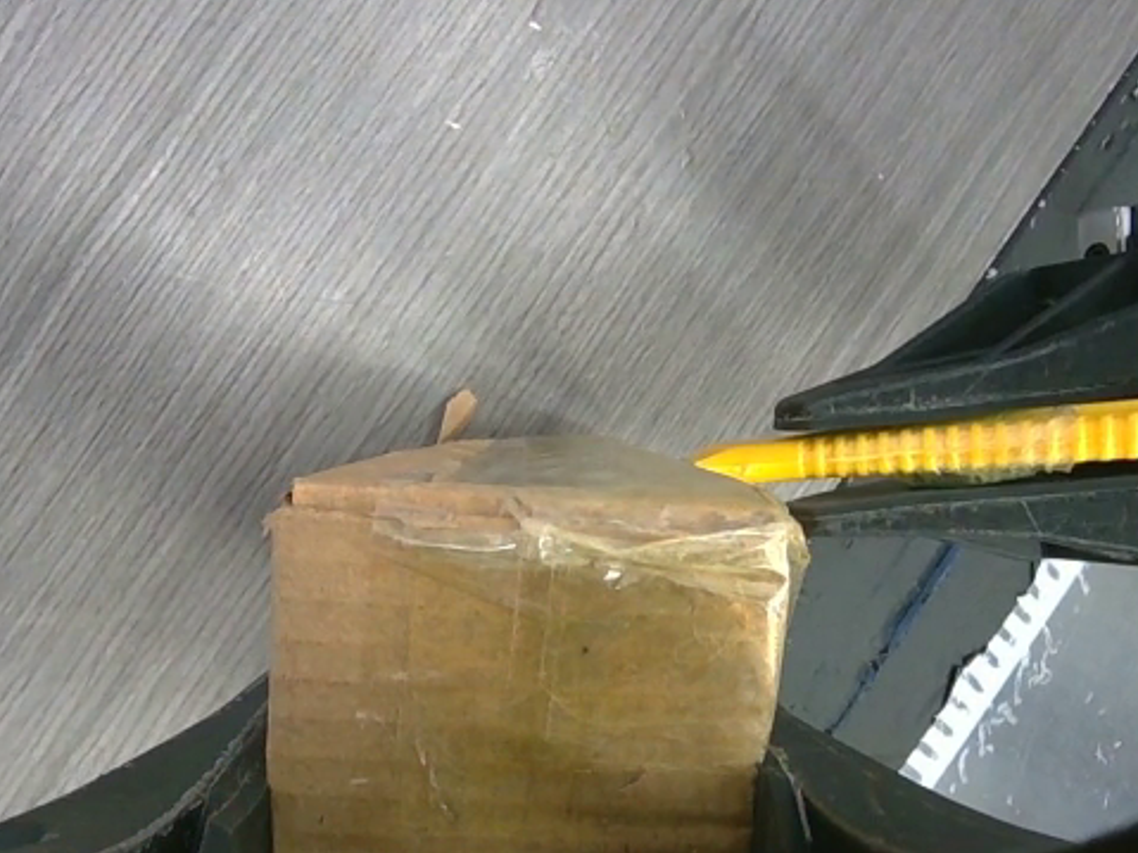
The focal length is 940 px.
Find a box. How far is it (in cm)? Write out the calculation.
Position in the image: (530, 633)
Opposite edges: (269, 773), (754, 773)
Size in the image = 754 - 269 = 485 px
Real size ~ 5.0 cm
Distance = focal length * real size / size in the image = 940 * 5.0 / 485 = 9.7 cm
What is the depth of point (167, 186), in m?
0.223
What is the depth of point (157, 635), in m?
0.248
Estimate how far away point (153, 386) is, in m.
0.232
